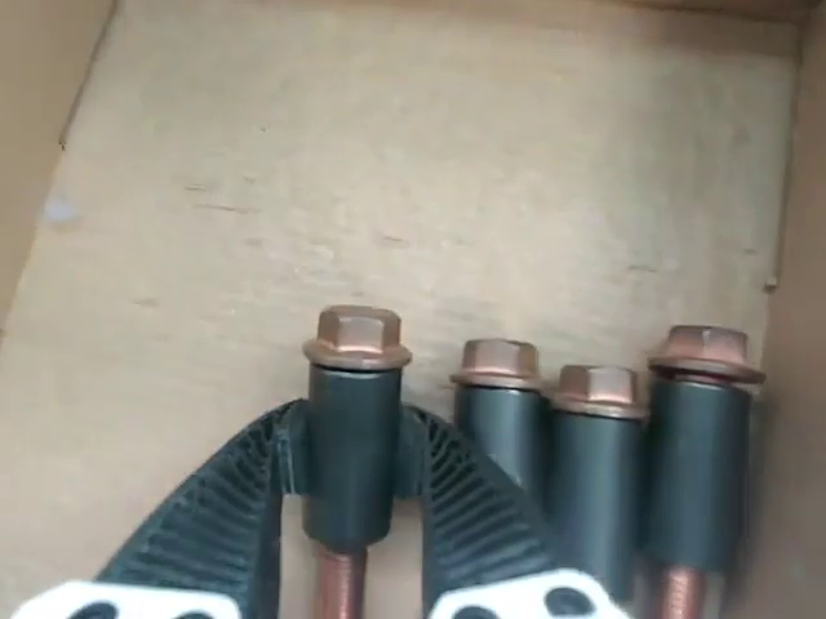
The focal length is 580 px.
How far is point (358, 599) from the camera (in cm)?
11.7
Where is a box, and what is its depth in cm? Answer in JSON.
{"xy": [572, 177], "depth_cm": 14.7}
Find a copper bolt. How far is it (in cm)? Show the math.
Location: (506, 364)
Endpoints: (462, 360), (537, 366)
Apparent size = sqrt((537 - 462)**2 + (366 - 360)**2) = 75 px
Real size ~ 1.5 cm
Distance = focal length * real size / apparent size = 580 * 1.5 / 75 = 11.6 cm
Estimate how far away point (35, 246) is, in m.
0.16
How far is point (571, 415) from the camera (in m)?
0.12
